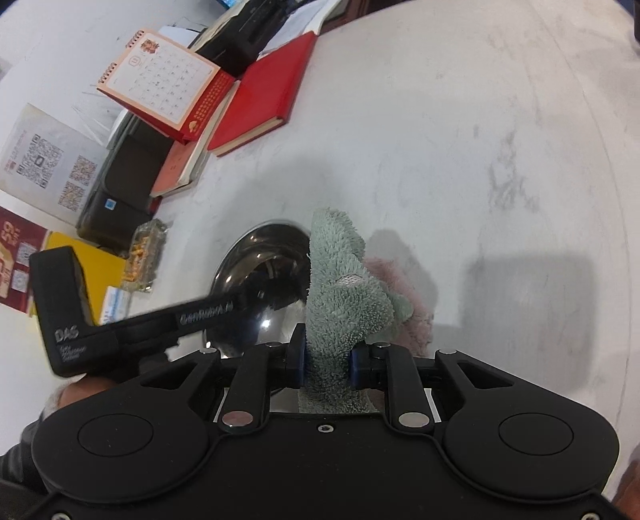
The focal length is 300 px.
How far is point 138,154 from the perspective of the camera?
55.5 centimetres

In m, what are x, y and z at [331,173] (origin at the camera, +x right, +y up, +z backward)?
(0.006, 0.091, -0.296)

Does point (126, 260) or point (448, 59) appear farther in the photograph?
point (126, 260)

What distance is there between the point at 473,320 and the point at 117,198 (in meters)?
0.680

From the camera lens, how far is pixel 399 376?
7.6 centimetres

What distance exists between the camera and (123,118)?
0.582 m

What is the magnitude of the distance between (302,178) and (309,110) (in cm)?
12.1

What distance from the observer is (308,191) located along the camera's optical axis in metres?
0.307

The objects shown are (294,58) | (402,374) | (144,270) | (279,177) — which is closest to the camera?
(402,374)

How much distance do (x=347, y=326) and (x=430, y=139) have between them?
0.199 metres

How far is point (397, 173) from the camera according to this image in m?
0.245

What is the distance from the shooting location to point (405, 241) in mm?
220

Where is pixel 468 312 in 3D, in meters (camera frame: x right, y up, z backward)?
(0.091, -0.032, -0.175)

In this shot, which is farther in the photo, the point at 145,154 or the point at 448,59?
the point at 145,154

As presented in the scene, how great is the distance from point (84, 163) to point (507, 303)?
0.839 metres

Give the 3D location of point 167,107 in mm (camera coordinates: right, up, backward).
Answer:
(-303, 296, -460)

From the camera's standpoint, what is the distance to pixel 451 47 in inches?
10.02

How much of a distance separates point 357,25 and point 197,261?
18.62 inches

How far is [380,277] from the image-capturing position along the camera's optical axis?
223 millimetres

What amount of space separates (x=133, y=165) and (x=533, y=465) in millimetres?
745

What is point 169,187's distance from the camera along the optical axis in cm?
51.9

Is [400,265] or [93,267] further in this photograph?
[93,267]

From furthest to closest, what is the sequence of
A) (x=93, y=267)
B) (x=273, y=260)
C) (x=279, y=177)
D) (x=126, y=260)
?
(x=126, y=260) → (x=93, y=267) → (x=279, y=177) → (x=273, y=260)
